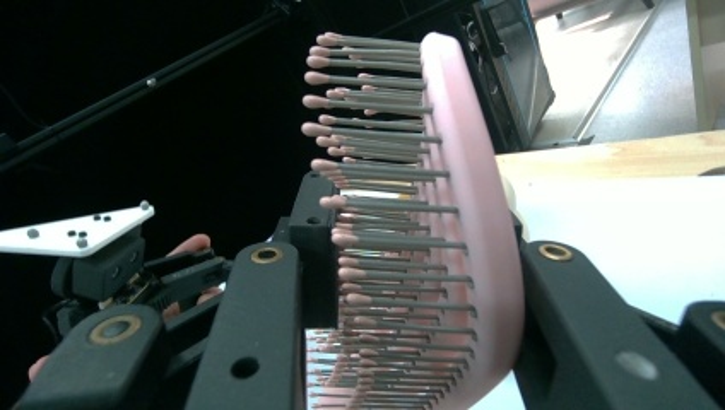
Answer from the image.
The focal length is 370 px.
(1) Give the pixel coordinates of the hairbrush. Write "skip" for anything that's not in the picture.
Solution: column 465, row 171
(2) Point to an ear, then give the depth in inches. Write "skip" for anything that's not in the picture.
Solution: skip
